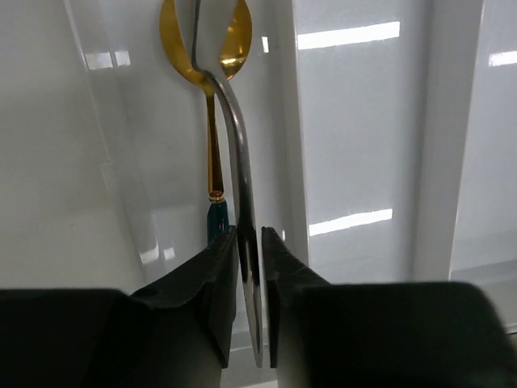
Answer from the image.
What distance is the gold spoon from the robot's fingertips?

Approx. 86 millimeters

